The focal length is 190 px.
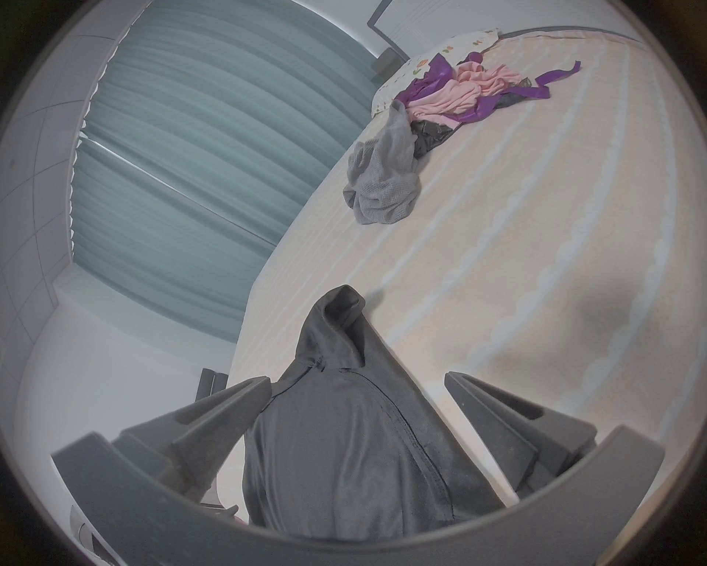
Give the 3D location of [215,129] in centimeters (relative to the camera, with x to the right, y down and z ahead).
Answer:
(-98.5, -110.0, 93.8)

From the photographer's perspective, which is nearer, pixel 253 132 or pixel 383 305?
pixel 383 305

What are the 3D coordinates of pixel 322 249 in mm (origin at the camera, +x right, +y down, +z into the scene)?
(-85, -92, 516)

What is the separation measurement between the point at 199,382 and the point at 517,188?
9.433ft

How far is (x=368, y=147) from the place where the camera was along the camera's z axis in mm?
276

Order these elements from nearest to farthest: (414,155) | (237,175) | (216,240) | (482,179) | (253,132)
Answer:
(482,179)
(414,155)
(253,132)
(237,175)
(216,240)

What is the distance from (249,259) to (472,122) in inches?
71.95

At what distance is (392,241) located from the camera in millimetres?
290

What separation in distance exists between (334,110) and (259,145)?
1.971 feet

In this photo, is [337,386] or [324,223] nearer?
[337,386]

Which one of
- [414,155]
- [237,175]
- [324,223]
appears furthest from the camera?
[237,175]

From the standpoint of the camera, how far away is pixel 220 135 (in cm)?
97.3

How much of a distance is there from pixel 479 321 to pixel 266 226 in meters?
1.67

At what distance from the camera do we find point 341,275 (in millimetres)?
370

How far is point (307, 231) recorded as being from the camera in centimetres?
75.1

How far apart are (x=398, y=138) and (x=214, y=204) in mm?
1608

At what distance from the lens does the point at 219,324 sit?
6.725 feet

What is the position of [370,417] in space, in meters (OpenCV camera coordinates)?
(0.020, 0.147, 0.183)

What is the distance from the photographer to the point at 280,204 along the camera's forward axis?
1.41m

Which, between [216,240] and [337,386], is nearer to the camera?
[337,386]

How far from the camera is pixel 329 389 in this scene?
255mm

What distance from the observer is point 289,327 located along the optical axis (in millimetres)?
462

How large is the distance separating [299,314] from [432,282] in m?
0.33
